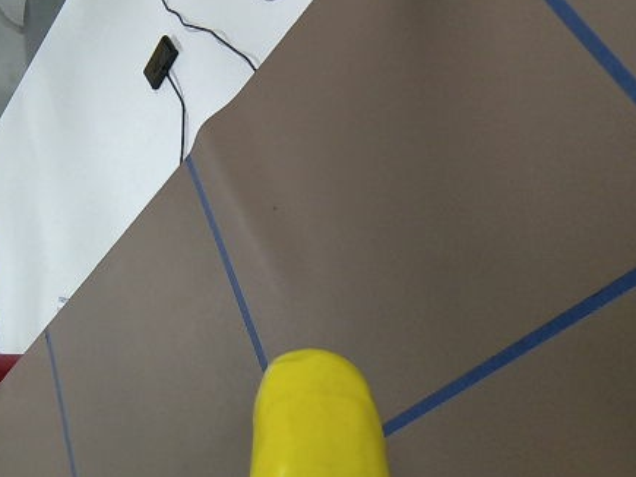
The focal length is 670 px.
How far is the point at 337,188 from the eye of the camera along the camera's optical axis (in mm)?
634

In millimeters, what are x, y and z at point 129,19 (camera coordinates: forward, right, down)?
(1160, -327, -380)

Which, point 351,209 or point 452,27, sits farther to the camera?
point 351,209

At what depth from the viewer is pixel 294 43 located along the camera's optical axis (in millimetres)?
700

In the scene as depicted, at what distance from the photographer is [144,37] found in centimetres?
111.8

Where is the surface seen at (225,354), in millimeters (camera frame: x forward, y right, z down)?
(709, -98, 124)

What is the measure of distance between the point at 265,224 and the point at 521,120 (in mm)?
279

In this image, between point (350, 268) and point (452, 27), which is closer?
point (452, 27)

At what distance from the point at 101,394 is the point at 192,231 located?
0.884 ft

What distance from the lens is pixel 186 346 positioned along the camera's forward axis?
757mm

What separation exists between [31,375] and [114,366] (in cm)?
24.5

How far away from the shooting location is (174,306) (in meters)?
0.78

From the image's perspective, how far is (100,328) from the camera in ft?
2.92

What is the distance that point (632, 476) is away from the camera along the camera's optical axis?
43.4cm

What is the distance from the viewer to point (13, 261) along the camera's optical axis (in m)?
1.37

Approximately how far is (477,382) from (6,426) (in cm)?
84.6

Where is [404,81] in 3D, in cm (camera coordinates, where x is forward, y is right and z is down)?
(59.9, 7.4, -13.6)

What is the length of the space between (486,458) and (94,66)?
1.02m

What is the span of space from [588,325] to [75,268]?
3.096 feet

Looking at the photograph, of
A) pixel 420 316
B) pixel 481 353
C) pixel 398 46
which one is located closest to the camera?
pixel 481 353

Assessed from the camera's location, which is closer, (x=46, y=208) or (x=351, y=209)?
(x=351, y=209)

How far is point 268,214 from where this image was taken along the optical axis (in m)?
0.69

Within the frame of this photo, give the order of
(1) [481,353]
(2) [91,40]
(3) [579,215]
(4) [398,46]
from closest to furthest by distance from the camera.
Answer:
(3) [579,215], (1) [481,353], (4) [398,46], (2) [91,40]
